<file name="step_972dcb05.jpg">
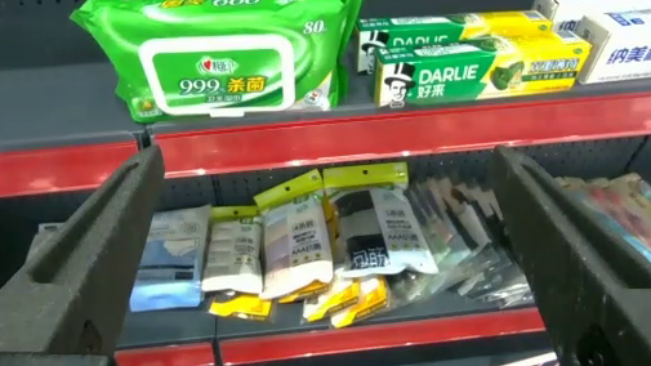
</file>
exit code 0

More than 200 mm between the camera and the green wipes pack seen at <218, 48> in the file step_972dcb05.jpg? yes
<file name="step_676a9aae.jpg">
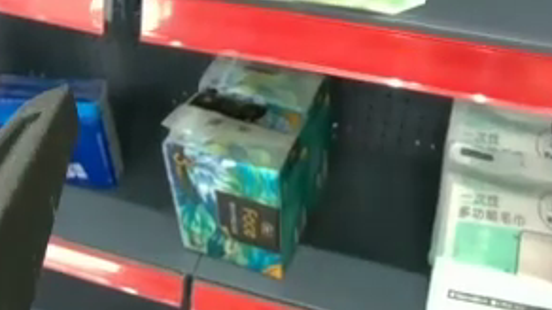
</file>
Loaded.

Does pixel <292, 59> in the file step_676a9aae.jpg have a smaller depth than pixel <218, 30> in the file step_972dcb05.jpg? no
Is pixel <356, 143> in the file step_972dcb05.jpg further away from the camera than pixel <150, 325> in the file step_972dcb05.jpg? no
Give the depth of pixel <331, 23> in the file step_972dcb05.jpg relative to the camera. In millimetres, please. 314 mm
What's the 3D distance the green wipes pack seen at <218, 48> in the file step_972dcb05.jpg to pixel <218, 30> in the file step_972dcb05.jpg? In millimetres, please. 13 mm
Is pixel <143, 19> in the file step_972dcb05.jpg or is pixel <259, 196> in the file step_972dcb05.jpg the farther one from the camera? pixel <259, 196> in the file step_972dcb05.jpg
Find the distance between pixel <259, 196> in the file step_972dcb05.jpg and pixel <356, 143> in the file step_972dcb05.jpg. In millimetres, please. 463 mm
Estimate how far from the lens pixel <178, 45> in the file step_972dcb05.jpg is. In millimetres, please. 303 mm
